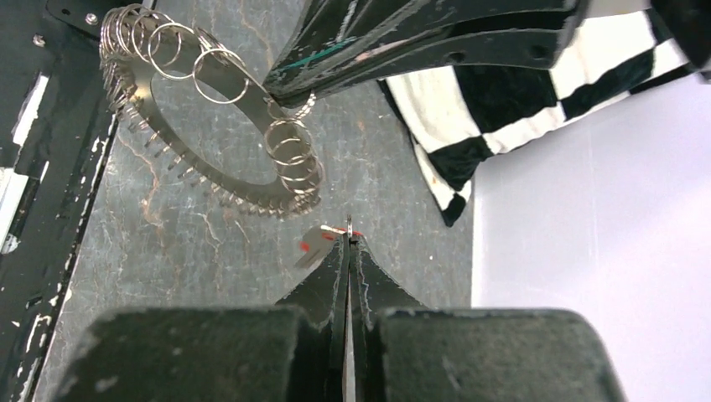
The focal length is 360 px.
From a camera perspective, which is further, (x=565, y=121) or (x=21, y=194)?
(x=565, y=121)

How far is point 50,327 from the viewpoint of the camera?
1.066ft

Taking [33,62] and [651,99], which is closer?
[33,62]

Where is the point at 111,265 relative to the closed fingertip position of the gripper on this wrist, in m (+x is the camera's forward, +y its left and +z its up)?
(0.211, 0.241, -0.047)

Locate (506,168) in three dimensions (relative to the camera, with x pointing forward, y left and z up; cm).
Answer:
(83.3, -35.3, 7.7)

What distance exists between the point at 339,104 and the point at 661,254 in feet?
1.929

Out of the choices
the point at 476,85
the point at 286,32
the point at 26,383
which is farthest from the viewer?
the point at 476,85

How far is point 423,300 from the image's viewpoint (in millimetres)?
677

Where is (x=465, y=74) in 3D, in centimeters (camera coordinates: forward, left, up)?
(59.2, -18.4, 20.9)

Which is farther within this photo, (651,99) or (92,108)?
(651,99)

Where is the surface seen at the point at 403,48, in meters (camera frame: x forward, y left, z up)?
(0.148, -0.020, 0.063)

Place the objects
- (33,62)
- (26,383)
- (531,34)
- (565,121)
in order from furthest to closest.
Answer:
1. (565,121)
2. (33,62)
3. (26,383)
4. (531,34)

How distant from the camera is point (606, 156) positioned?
27.16 inches

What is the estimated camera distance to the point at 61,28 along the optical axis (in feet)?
1.152

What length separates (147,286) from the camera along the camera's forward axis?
14.92 inches

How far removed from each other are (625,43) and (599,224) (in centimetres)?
31.4

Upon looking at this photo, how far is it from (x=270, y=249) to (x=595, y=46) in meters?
0.563

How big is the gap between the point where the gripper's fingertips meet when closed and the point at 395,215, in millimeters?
510

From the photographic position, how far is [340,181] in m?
0.576

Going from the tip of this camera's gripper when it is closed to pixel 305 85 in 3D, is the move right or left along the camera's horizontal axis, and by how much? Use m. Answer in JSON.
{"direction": "left", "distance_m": 0.019}

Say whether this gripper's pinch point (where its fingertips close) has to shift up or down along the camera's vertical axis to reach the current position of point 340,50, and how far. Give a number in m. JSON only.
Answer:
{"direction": "up", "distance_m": 0.078}

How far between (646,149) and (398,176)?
44.7 centimetres

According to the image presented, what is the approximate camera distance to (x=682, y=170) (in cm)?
60.2

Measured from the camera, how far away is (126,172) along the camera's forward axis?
0.380m

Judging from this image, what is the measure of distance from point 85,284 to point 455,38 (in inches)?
15.27

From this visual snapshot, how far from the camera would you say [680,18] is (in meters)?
0.122
